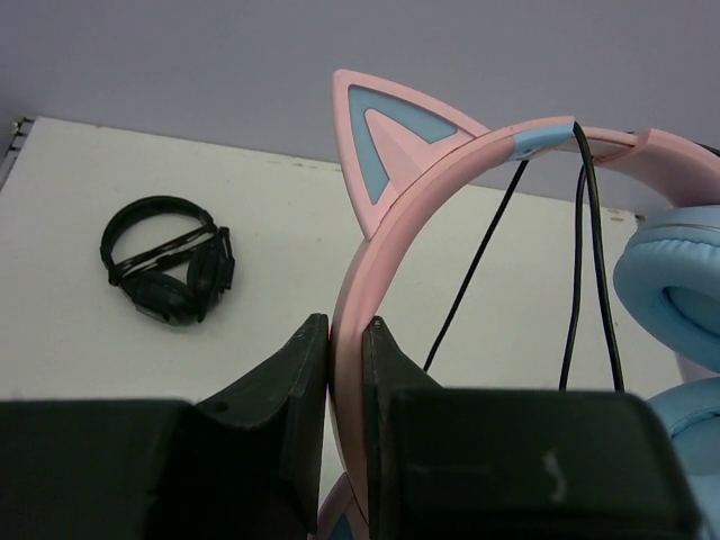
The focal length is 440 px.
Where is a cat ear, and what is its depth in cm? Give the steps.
Pixel: (394, 129)
Opposite edges: (334, 80), (420, 176)
Size in pixels = √((420 - 334)² + (176 - 80)²) = 129 px
Actual size ≈ 4.2 cm
Distance = focal length · actual size / size in pixels = 440 · 4.2 / 129 = 14.3 cm
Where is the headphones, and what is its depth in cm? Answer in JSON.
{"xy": [159, 295], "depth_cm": 54.7}
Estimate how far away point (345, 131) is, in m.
0.138
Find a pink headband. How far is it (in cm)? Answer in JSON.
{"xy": [425, 168], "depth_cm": 13.9}
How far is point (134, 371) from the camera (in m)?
0.563
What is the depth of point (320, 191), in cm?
74.7
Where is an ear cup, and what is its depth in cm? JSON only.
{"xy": [666, 278], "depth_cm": 16.9}
